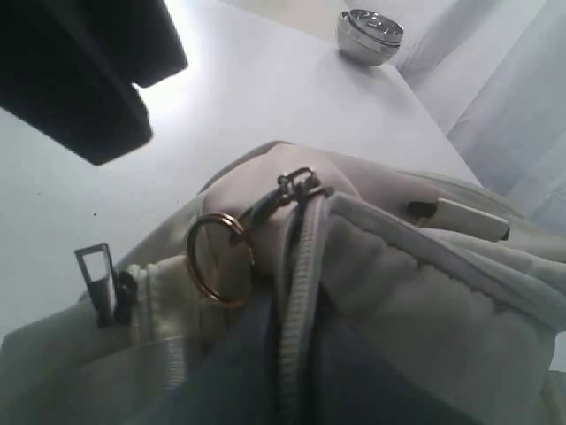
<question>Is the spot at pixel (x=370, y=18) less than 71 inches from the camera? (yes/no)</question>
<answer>yes</answer>
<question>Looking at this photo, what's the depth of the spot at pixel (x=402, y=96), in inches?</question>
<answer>37.8 inches</answer>
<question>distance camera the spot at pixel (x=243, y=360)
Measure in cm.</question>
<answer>7.7 centimeters</answer>
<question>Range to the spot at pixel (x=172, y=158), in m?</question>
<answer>0.468 meters</answer>
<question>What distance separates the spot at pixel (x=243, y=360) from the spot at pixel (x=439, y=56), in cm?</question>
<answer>115.7 centimeters</answer>
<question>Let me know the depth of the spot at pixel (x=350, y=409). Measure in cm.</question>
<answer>6.1 centimeters</answer>
